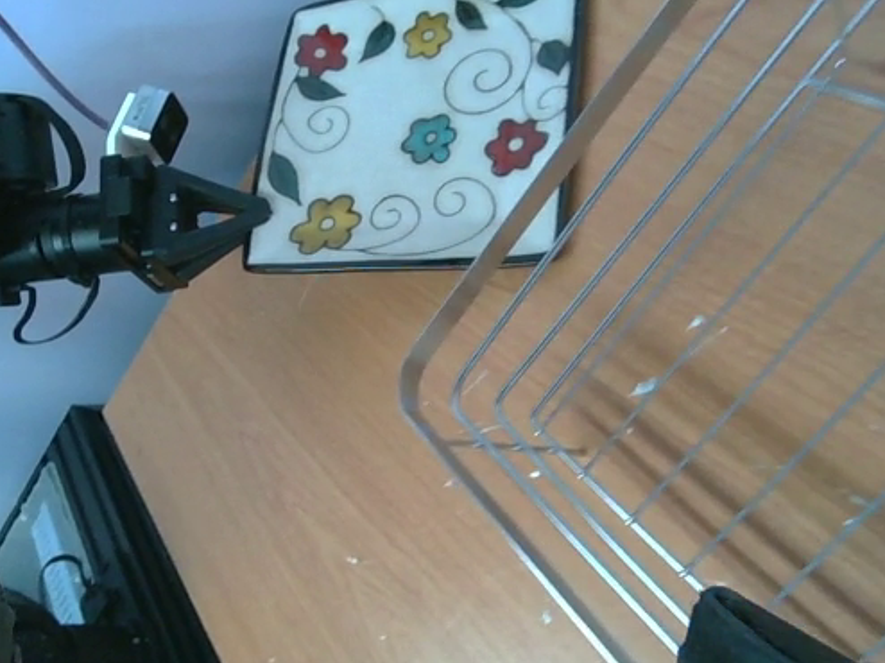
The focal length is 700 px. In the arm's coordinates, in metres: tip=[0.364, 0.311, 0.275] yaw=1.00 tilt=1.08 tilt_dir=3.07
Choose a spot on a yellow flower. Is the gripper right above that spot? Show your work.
Yellow flower: at (330, 224)
Spot straight below the gripper: (801, 637)
Error right in the picture: about -0.214 m
Error up in the picture: about 0.269 m
Picture right, in the arm's axes = (cos(yaw), sin(yaw)) = (cos(1.00), sin(1.00)) = (0.540, 0.841)
Picture up, in the arm's axes = (-sin(yaw), cos(yaw)) = (-0.841, 0.540)
Move = error right * picture right + error up * picture up = -0.214 * (0.540, 0.841) + 0.269 * (-0.841, 0.540) = (-0.342, -0.035) m
New position = tip + move = (0.364, 0.311) + (-0.342, -0.035) = (0.022, 0.276) m
Distance to move = sqrt((-0.342)^2 + (-0.035)^2) = 0.344 m
Lined up (within 0.02 m)? 0.344 >= 0.02, so no
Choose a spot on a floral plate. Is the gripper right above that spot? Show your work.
Floral plate: at (425, 95)
Spot straight below the gripper: (801, 637)
Error right in the picture: about -0.142 m
Error up in the picture: about 0.351 m
Picture right, in the arm's axes = (cos(yaw), sin(yaw)) = (cos(1.00), sin(1.00)) = (0.540, 0.841)
Picture up, in the arm's axes = (-sin(yaw), cos(yaw)) = (-0.841, 0.540)
Move = error right * picture right + error up * picture up = -0.142 * (0.540, 0.841) + 0.351 * (-0.841, 0.540) = (-0.372, 0.070) m
New position = tip + move = (0.364, 0.311) + (-0.372, 0.070) = (-0.008, 0.381) m
Distance to move = sqrt((-0.372)^2 + 0.070^2) = 0.379 m
Lined up (within 0.02 m)? 0.379 >= 0.02, so no
